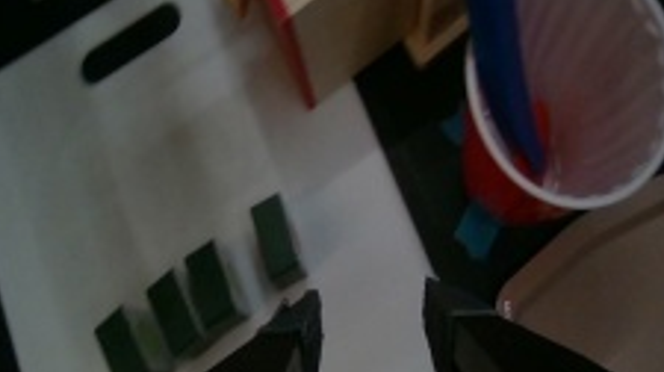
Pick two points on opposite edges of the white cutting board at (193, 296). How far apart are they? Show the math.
Real span ≈ 26.7 cm
Edge pixels: (17, 345), (415, 236)
Span in pixels = √((415 - 17)² + (345 - 236)²) = 413 px
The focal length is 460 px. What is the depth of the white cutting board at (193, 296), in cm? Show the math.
Depth = focal length · real span / span in pixels = 460 · 26.7 / 413 = 29.7 cm
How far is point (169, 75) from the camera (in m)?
0.311
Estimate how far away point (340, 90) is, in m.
0.315
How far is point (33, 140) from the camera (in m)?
0.312
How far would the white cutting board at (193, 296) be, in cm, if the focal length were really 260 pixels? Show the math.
Depth = focal length · real span / span in pixels = 260 · 26.7 / 413 = 16.8 cm
